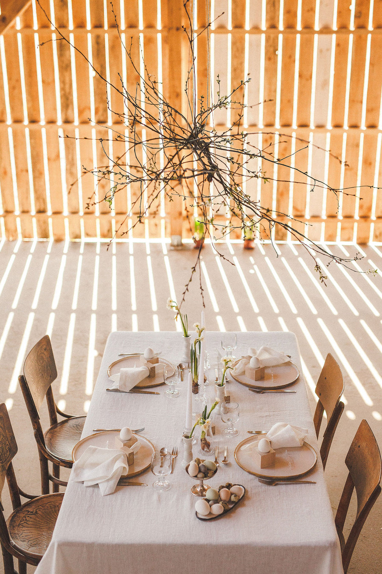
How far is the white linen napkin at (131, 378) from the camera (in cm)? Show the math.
Endpoints: (109, 377), (149, 373)
Real span ≈ 19.1 cm
Span in the image = √((149 - 109)² + (377 - 373)²) = 40 px
Focal length ≈ 550 px
Depth = focal length · real span / span in the image = 550 · 19.1 / 40 = 262.6 cm
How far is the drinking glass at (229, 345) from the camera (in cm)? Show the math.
Endpoints: (229, 332), (229, 356)
Real span ≈ 12.5 cm
Span in the image = 356 - 332 = 24 px
Depth = focal length · real span / span in the image = 550 · 12.5 / 24 = 286.5 cm
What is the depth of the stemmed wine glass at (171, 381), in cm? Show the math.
Endpoints: (169, 365), (171, 397)
Real span ≈ 15.5 cm
Span in the image = √((171 - 169)² + (397 - 365)²) = 32 px
Depth = focal length · real span / span in the image = 550 · 15.5 / 32 = 266.4 cm
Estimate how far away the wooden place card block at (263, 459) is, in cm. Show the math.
Endpoints: (251, 456), (275, 456)
Real span ≈ 9.2 cm
Span in the image = 275 - 251 = 24 px
Depth = focal length · real span / span in the image = 550 · 9.2 / 24 = 210.8 cm
